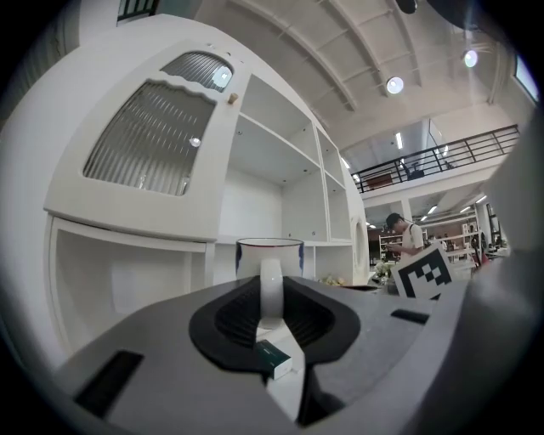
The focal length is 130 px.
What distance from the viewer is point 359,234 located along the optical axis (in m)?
1.553

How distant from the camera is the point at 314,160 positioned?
541mm

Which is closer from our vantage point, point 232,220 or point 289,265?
point 289,265

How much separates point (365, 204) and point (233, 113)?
4.670 metres

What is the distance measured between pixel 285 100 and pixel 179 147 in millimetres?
561

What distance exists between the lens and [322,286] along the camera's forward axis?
83 mm

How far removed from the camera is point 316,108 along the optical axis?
3.882m

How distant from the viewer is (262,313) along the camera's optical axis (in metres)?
0.093

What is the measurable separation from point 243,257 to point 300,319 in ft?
0.237

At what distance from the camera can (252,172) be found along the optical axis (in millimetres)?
556

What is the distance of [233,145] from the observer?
1.271ft

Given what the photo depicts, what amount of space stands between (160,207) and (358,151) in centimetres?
594.7

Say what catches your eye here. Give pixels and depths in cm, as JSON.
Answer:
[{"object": "handle", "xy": [270, 285], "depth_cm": 9.7}]

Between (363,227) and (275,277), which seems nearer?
(275,277)

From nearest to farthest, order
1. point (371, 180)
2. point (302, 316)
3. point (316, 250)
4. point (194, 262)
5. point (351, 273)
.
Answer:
point (302, 316) → point (194, 262) → point (351, 273) → point (316, 250) → point (371, 180)

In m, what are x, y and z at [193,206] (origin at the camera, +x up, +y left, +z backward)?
(0.013, 0.118, -0.176)

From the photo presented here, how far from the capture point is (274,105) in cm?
50.2

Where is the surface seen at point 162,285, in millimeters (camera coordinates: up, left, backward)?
(-209, 323, -285)
